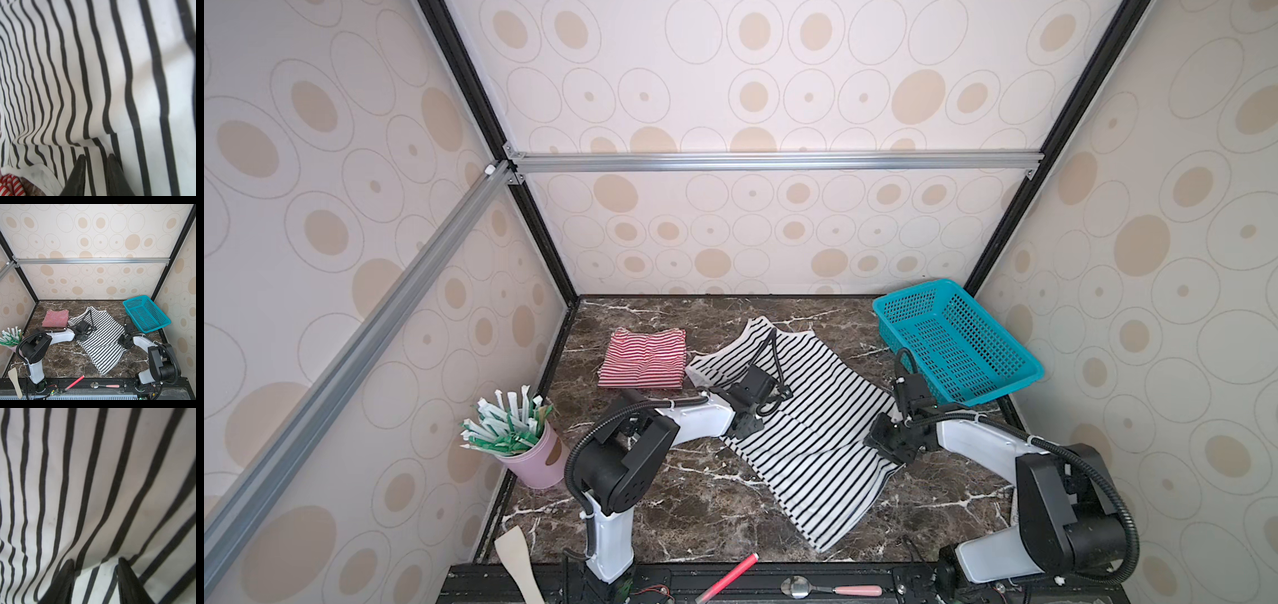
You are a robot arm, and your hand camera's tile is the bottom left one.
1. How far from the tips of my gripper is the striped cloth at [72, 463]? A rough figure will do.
~7 cm.
